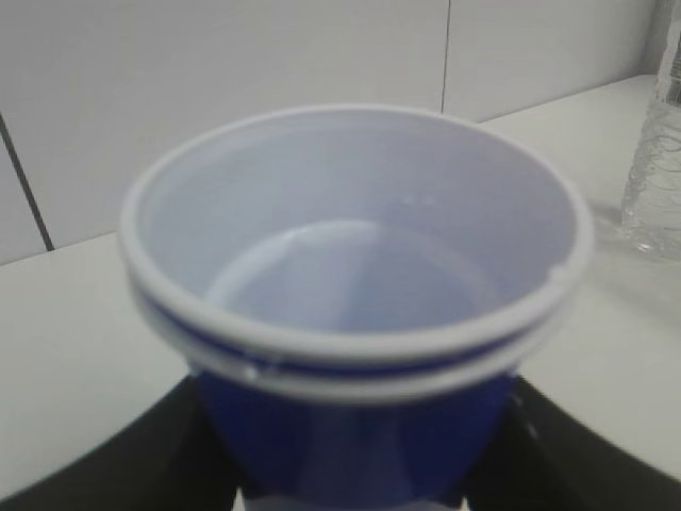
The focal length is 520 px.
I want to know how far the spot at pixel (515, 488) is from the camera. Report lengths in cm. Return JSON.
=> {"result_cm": 7.9}
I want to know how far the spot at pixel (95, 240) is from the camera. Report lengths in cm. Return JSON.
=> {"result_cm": 42.0}
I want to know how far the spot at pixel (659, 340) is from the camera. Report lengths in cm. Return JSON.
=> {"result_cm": 31.0}
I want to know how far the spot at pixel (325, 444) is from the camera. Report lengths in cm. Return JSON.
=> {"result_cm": 7.2}
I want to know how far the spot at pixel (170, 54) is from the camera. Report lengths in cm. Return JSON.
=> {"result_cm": 39.0}
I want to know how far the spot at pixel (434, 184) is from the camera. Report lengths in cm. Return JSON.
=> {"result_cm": 11.3}
